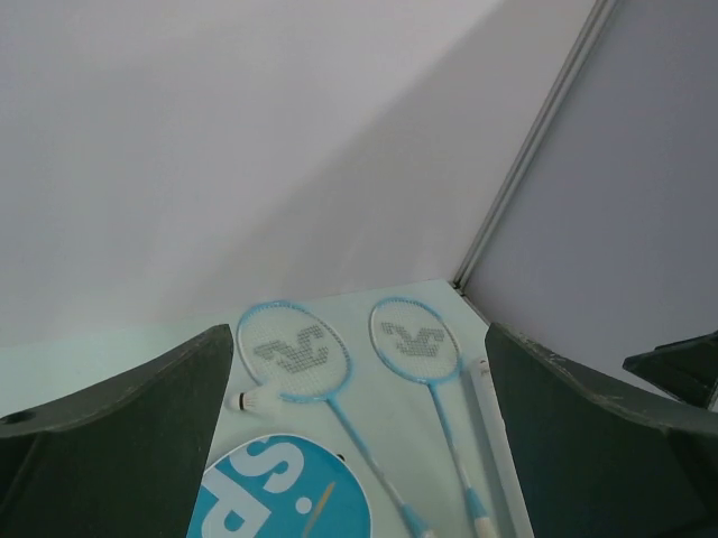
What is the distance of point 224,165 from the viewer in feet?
2.130

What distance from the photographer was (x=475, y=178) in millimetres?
958

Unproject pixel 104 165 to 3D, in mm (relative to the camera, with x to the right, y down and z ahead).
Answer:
(-336, -140, 566)

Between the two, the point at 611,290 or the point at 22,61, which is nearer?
the point at 22,61

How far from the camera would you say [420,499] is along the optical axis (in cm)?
65.5

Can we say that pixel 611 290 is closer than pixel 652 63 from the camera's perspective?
No

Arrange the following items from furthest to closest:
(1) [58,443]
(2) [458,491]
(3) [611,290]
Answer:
(3) [611,290]
(2) [458,491]
(1) [58,443]

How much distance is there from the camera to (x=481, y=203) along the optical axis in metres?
1.030

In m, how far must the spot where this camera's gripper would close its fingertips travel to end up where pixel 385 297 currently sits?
0.869

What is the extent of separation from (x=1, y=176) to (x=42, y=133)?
2.86 inches

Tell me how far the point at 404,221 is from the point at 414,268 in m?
0.165

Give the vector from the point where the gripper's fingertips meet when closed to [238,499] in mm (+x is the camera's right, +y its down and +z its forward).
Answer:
(-161, 279, 420)

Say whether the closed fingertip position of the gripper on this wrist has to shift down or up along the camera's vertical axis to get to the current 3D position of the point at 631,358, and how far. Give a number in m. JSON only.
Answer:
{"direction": "down", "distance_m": 0.069}

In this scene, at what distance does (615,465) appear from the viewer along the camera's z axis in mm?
74

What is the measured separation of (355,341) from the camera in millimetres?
879

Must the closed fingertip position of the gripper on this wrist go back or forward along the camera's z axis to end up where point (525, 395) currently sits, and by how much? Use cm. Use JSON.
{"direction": "back", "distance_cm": 3.6}

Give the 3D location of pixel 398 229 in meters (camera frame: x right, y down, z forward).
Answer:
(0.077, -0.093, 0.941)

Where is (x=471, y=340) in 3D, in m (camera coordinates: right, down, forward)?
(0.245, 0.152, 0.984)

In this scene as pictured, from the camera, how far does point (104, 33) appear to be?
477 mm

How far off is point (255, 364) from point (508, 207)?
684 mm

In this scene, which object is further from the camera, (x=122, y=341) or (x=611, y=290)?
(x=611, y=290)

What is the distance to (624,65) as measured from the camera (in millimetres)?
801

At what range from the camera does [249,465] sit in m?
0.605

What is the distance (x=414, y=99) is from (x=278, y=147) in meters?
0.249

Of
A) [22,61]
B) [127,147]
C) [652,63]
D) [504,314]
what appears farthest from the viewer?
[504,314]

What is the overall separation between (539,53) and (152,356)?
2.886 ft

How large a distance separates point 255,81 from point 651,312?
790 millimetres
